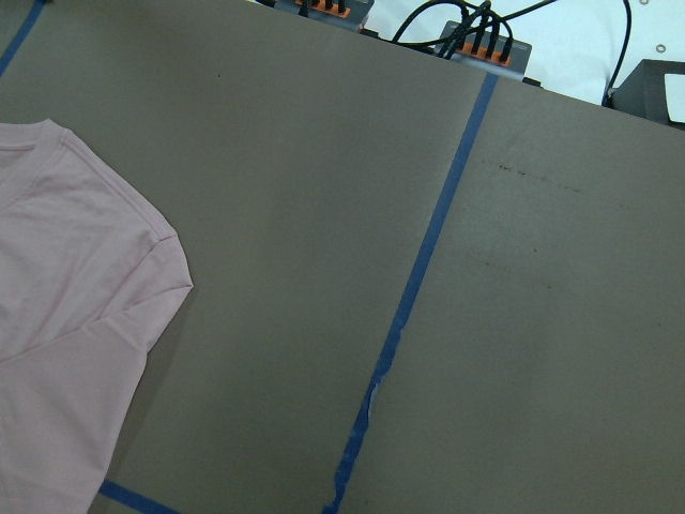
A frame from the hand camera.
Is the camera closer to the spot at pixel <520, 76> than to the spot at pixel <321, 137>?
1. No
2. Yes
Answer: 1
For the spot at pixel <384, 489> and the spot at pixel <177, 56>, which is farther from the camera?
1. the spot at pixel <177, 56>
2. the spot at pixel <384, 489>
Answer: 1
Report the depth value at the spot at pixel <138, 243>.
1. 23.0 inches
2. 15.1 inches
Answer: 2
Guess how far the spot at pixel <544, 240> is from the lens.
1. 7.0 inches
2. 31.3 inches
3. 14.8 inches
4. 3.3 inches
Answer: 3
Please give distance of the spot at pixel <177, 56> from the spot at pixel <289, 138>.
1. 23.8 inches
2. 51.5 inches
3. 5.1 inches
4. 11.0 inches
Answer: 3
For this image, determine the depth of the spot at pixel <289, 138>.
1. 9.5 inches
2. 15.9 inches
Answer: 2
